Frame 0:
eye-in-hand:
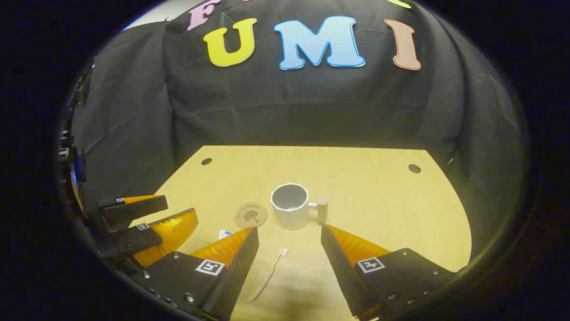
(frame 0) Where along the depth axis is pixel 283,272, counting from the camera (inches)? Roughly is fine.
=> The camera sees pixel 283,272 at a depth of 9in.
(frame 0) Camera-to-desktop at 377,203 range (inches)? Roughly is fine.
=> The depth of the desktop at 377,203 is 15in.
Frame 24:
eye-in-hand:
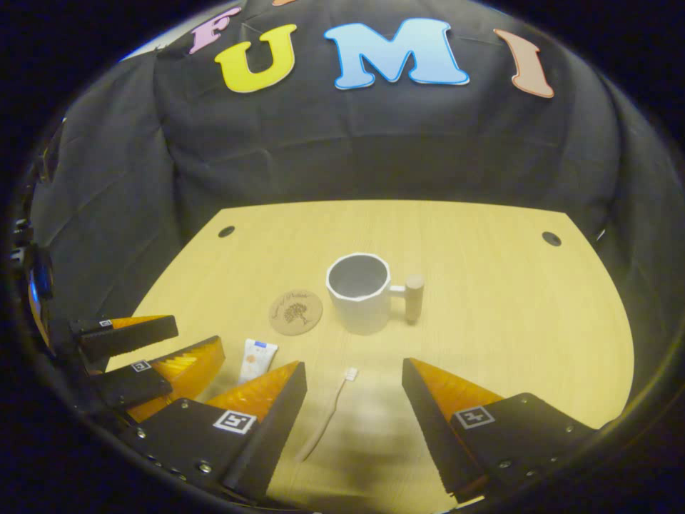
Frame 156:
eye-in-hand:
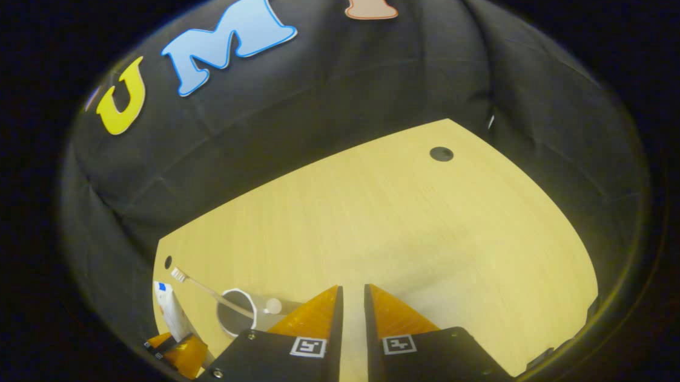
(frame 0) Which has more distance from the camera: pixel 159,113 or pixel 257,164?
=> Checking pixel 257,164 against pixel 159,113, the farther from the camera turns out to be pixel 159,113.
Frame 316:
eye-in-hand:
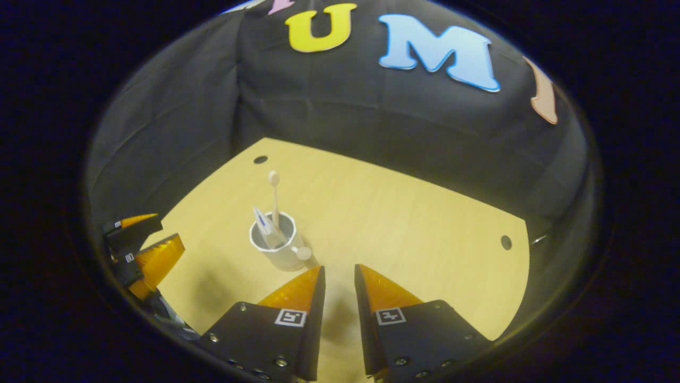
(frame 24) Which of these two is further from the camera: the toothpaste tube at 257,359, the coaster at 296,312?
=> Measured from the camera, the farther of the toothpaste tube at 257,359 and the coaster at 296,312 is the coaster.
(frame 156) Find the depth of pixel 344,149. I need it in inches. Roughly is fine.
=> The range from the camera to pixel 344,149 is 25in.
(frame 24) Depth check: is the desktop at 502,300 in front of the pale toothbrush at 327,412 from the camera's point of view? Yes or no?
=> No
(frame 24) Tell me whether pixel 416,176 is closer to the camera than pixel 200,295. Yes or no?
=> No
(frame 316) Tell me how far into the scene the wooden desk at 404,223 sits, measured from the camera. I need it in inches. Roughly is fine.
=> The distance between the lens and the wooden desk at 404,223 is 15in.
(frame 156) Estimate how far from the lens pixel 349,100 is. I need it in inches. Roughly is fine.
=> The estimated depth of pixel 349,100 from the camera is 21in.
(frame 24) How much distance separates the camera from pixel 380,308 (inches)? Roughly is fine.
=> The estimated depth of pixel 380,308 from the camera is 9in.
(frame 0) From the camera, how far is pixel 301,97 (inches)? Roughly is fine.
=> The estimated depth of pixel 301,97 from the camera is 26in.
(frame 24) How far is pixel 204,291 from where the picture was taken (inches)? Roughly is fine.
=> In camera coordinates, pixel 204,291 has a depth of 15in.
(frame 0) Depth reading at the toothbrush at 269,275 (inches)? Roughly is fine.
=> The toothbrush at 269,275 lies at roughly 9in from the camera.
